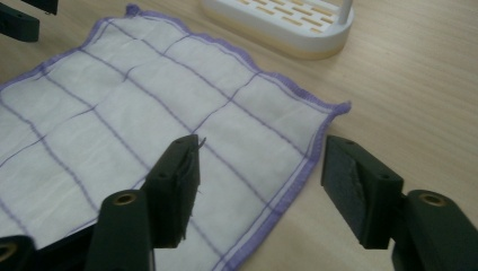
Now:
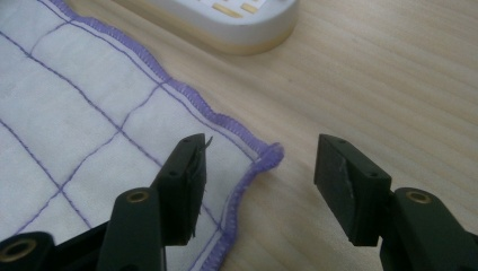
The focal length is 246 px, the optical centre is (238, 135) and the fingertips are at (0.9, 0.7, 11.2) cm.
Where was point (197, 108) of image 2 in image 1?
[287, 86]
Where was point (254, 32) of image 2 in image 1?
[322, 43]
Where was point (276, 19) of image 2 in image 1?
[337, 36]
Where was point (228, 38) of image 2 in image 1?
[304, 46]
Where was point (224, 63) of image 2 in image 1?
[300, 63]
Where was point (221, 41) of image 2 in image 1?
[298, 48]
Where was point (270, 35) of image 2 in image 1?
[332, 46]
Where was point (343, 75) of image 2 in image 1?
[381, 73]
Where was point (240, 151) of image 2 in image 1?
[318, 112]
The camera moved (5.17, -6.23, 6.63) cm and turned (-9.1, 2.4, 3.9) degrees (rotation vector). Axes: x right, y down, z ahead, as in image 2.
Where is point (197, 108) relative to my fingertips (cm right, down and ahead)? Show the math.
Same point in image 1: (287, 86)
Lens distortion: small
Without the rotation = (287, 86) rotated by (9.1, -2.4, -3.9) degrees = (273, 41)
Disparity in x = 273 - 197 = 76 px
Pixels from centre = 273 - 238 = 35 px
Depth = (focal length · move right - pixels from centre · move ahead) / disparity = (246 · 5.17 - 35 · 6.63) / 76 = (1271.82 - 232.05) / 76 = 1039.77 / 76 = 13.7 cm
Right of the camera = (x - centre x) · depth / focal length = (197 - 238) · 13.7 / 246 = -2.3 cm
Down from the camera = (y - centre y) · depth / focal length = (108 - 135) · 13.7 / 246 = -1.5 cm
From the fingertips = (right, down, depth) - fingertips = (-2.3, -1.5, 13.7) - (0.9, 0.7, 11.2) = (-3.2, -2.2, 2.5) cm
If I closed now, would that point be between the fingertips? no
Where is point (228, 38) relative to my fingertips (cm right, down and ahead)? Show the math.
Same point in image 1: (304, 46)
Lens distortion: small
Without the rotation = (304, 46) rotated by (9.1, -2.4, -3.9) degrees = (290, -4)
Disparity in x = 290 - 228 = 62 px
Pixels from centre = 290 - 238 = 52 px
Depth = (focal length · move right - pixels from centre · move ahead) / disparity = (246 · 5.17 - 52 · 6.63) / 62 = (1271.82 - 344.76) / 62 = 927.06 / 62 = 15.0 cm
Right of the camera = (x - centre x) · depth / focal length = (228 - 238) · 15.0 / 246 = -0.6 cm
Down from the camera = (y - centre y) · depth / focal length = (38 - 135) · 15.0 / 246 = -5.9 cm
From the fingertips = (right, down, depth) - fingertips = (-0.6, -5.9, 15.0) - (0.9, 0.7, 11.2) = (-1.5, -6.6, 3.8) cm
If I closed now, would that point be between the fingertips? no
